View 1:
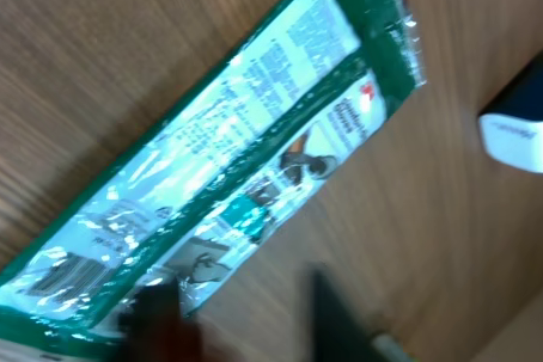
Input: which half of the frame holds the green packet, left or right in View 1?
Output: left
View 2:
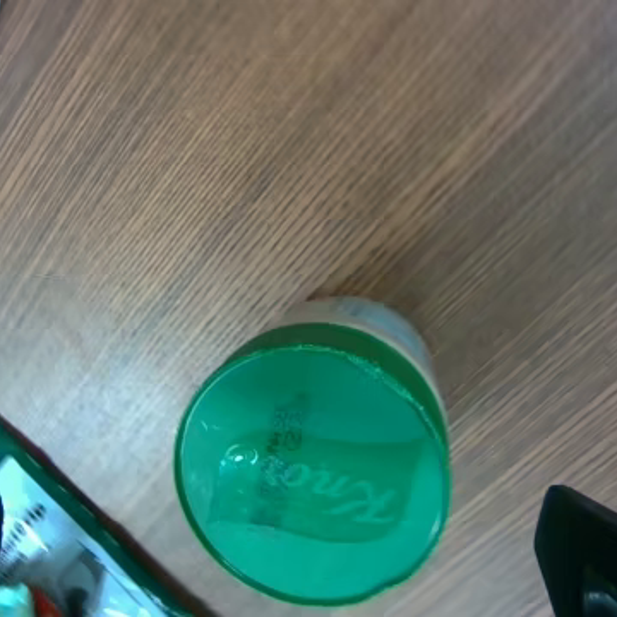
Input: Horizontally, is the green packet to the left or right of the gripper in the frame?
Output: left
